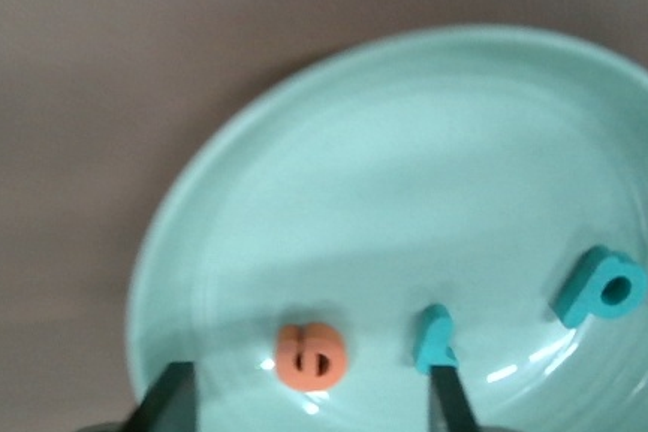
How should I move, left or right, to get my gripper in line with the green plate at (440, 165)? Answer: right
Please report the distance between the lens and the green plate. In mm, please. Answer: roughly 185 millimeters
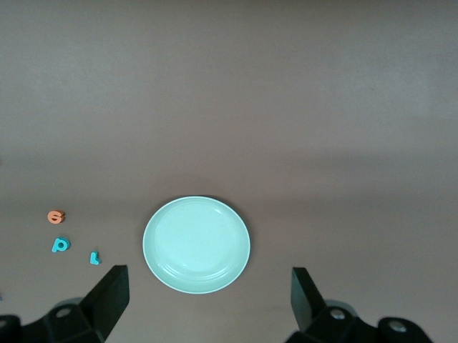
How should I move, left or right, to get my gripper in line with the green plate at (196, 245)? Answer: left
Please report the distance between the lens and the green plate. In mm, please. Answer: roughly 531 millimeters
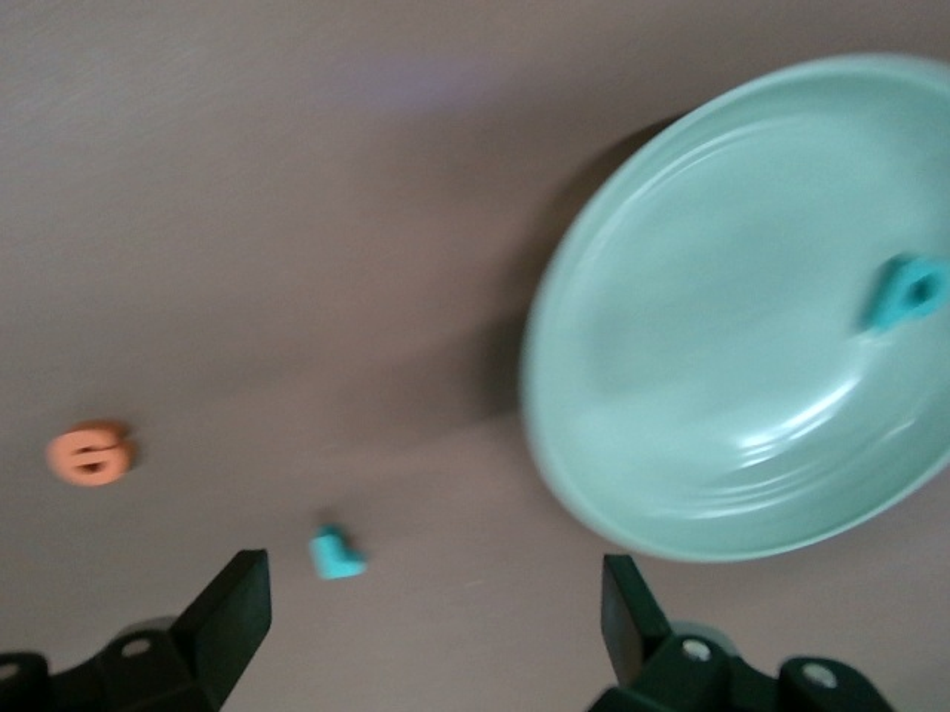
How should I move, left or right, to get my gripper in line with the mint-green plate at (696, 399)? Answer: right
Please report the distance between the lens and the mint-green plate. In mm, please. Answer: roughly 241 millimeters
